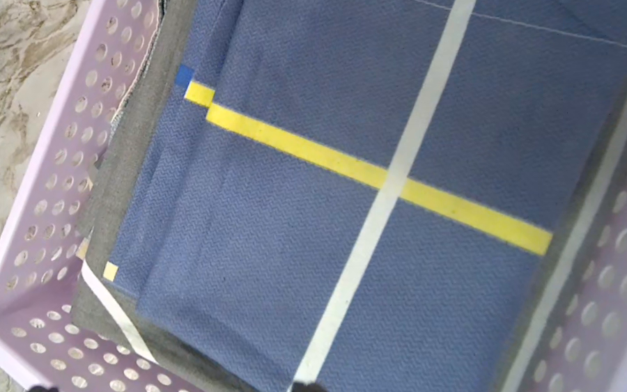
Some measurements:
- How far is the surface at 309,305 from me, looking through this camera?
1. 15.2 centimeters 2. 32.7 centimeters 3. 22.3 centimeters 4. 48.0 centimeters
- 3.
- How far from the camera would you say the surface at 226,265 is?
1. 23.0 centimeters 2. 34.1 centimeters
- 1.
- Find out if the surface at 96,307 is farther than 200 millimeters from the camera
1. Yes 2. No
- 1.
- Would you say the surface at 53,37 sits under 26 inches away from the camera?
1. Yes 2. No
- 1.
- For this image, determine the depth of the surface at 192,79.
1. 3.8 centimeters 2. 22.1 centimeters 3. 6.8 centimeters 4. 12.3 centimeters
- 2.
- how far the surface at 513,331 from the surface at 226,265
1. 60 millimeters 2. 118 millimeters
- 2.
